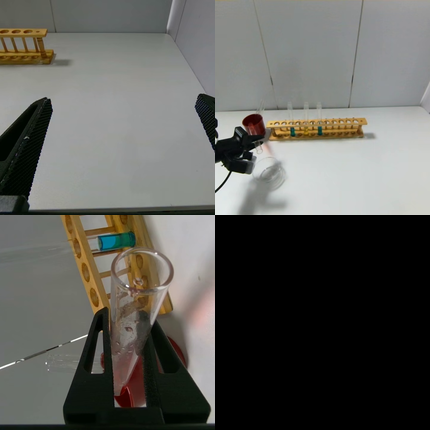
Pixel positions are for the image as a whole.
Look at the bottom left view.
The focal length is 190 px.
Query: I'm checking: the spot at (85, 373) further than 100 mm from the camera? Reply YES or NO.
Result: NO
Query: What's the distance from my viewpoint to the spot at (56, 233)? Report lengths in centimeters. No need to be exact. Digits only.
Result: 41
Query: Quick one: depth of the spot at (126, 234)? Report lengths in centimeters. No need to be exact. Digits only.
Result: 23
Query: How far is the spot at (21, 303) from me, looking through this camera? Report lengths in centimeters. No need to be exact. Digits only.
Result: 39
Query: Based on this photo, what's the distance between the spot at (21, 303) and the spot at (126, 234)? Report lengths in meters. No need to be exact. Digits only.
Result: 0.26
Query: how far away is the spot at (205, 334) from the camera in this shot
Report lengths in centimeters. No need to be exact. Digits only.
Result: 20
